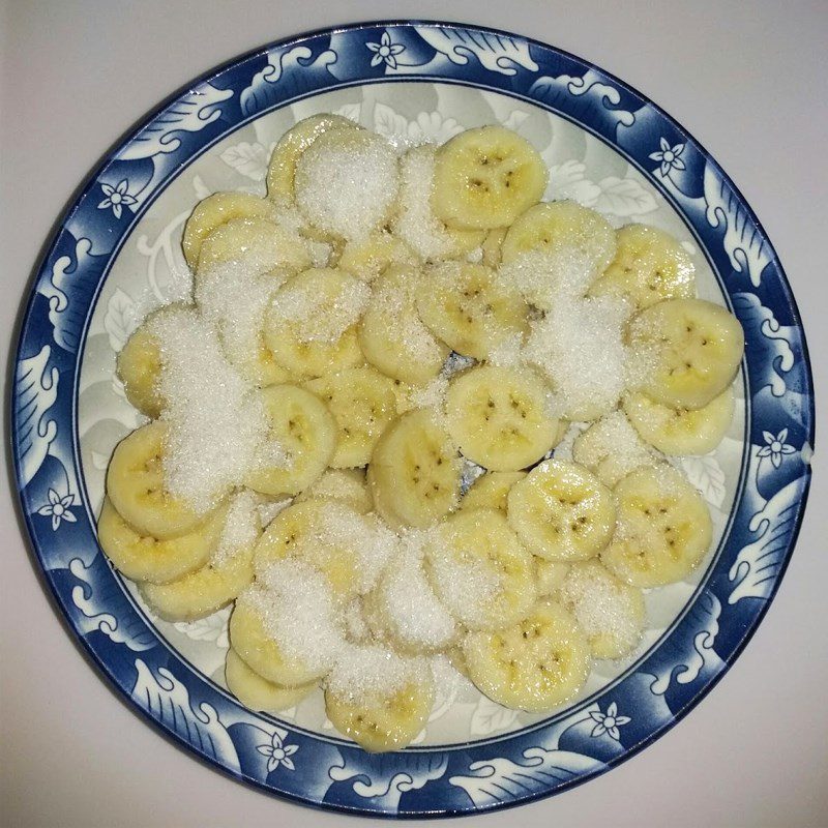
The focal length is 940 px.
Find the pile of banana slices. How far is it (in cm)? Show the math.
Location: (404, 425)
Endpoints: (228, 684), (600, 218)
Span in the image = √((600 - 228)² + (684 - 218)²) = 596 px
Actual span ≈ 16.8 cm
Distance = focal length · actual span / span in the image = 940 · 16.8 / 596 = 26.5 cm
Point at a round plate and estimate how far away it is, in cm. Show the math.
Location: (148, 270)
Endpoints: (142, 127), (688, 705)
Span in the image = √((688 - 142)² + (705 - 127)²) = 795 px
Actual span ≈ 23.1 cm
Distance = focal length · actual span / span in the image = 940 · 23.1 / 795 = 27.3 cm
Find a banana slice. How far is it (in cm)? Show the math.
Location: (531, 660)
Endpoints: (469, 674), (588, 648)
Span in the image = √((588 - 469)² + (674 - 648)²) = 122 px
Actual span ≈ 3.5 cm
Distance = focal length · actual span / span in the image = 940 · 3.5 / 122 = 27.0 cm
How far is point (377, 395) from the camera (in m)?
0.267
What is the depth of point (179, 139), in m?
0.267
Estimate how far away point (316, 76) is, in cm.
27.0
